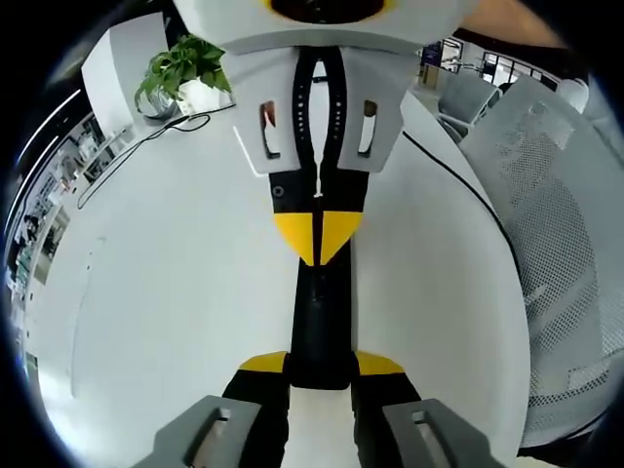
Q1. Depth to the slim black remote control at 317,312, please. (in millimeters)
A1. about 132 mm

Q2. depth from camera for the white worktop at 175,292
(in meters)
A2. about 0.153 m

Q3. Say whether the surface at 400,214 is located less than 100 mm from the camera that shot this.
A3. nope

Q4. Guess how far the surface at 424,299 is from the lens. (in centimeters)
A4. about 14.3 cm

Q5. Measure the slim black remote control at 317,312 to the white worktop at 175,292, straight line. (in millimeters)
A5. about 135 mm

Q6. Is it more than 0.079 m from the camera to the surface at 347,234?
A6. yep

